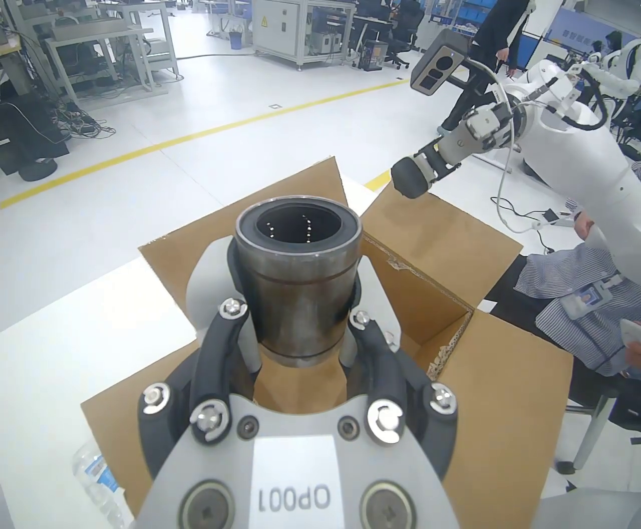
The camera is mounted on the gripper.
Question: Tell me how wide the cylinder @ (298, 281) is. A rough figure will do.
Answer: 52 millimetres

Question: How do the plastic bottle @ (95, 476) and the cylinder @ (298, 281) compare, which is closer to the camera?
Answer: the cylinder

